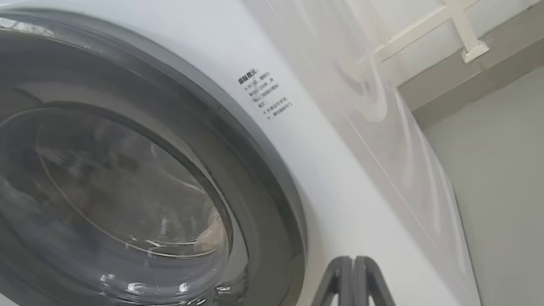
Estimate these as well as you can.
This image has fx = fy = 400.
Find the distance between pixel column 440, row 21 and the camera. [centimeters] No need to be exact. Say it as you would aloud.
one hundred seventeen centimetres
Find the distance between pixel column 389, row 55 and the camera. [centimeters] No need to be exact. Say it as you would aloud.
one hundred twenty-four centimetres
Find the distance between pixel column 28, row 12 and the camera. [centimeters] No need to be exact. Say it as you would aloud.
thirty-seven centimetres
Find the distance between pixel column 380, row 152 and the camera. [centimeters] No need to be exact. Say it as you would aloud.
forty-six centimetres
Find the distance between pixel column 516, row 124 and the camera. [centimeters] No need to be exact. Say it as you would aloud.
eighty-eight centimetres
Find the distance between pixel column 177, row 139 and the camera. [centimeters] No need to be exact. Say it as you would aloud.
thirty-nine centimetres
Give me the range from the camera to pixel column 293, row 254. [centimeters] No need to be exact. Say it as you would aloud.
forty-two centimetres
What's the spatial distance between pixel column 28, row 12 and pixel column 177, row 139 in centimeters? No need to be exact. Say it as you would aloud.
fourteen centimetres
